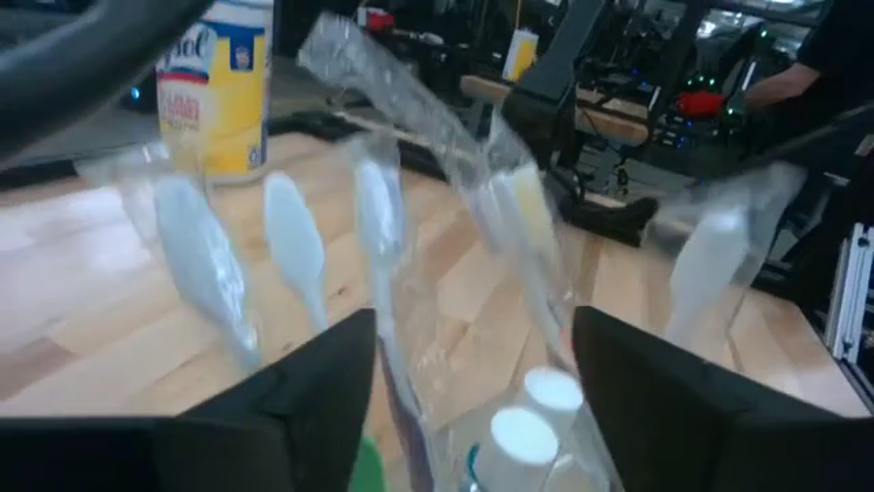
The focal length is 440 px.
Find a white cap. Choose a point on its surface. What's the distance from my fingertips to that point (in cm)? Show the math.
Where the fingertips would meet: at (480, 327), depth ≈ 11.0 cm
White cap: at (516, 455), depth ≈ 15.0 cm
Ahead = object depth - fingertip depth = 15.0 - 11.0 = 4.0 cm
Right of the fingertips ≈ 1.6 cm
Down from the fingertips ≈ 5.1 cm
Straight-line distance = √(ahead² + right² + down²) = √(4.0² + 1.6² + 5.1²) = 6.7 cm
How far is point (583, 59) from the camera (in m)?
0.565
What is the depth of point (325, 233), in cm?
44.0
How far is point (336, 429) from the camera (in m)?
0.075
